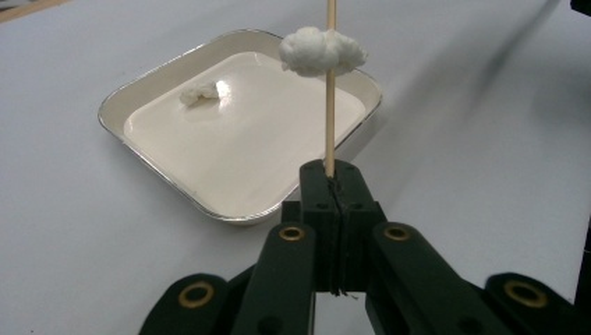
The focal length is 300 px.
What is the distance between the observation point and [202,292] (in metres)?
0.059

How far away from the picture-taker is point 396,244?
6.8cm

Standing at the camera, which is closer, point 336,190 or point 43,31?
point 336,190

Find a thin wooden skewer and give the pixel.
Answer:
(329, 105)

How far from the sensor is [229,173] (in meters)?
0.184

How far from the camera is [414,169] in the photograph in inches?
7.42

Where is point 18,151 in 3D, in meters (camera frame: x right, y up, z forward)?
(-0.182, 0.011, 0.197)

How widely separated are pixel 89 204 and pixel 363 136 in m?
0.173

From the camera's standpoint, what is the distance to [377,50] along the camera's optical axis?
0.909 ft

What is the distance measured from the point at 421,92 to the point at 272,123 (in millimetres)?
121

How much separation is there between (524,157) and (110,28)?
1.238 feet

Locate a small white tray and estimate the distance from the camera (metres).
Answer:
(237,147), 0.198 metres

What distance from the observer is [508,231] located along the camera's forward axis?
161 mm

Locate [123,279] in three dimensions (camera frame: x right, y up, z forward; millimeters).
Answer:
(-83, -54, 145)

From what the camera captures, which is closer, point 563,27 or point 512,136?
point 512,136

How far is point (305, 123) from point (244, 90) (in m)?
0.060

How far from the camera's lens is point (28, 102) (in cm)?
22.9

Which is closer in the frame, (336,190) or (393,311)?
(393,311)

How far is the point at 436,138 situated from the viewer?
0.205 metres
